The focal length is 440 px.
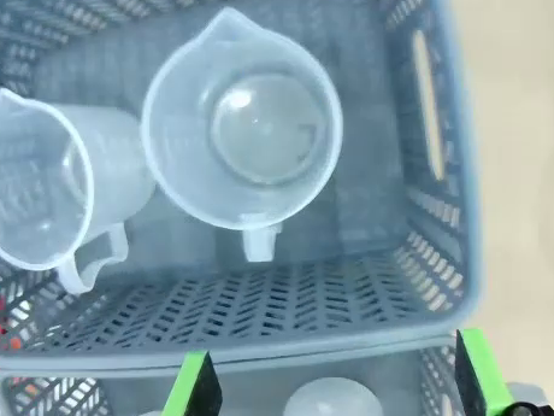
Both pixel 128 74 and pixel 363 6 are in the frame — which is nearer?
pixel 363 6

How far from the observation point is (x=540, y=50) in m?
0.286

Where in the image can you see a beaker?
(243, 133)

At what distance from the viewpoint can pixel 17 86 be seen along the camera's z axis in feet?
0.992

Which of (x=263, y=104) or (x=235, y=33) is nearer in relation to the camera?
(x=235, y=33)

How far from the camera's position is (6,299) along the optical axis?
263mm

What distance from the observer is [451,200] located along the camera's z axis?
0.700 feet

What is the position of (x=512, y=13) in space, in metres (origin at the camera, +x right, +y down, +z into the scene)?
(0.181, -0.154, 0.283)

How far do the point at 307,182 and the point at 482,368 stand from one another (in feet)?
0.498

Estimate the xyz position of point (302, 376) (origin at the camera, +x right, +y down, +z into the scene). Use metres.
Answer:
(0.021, 0.139, 0.342)

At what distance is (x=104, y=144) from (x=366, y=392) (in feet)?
0.888

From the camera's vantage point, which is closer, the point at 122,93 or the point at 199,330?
the point at 199,330

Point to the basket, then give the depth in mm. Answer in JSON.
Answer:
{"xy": [441, 115], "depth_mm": 206}

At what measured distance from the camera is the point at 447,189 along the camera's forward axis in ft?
0.711

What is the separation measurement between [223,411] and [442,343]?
0.770 feet

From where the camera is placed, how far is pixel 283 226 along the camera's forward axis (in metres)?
0.325

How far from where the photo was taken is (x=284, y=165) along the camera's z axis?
0.313 meters

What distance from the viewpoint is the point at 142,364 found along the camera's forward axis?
217mm

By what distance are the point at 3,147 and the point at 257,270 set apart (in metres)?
0.203
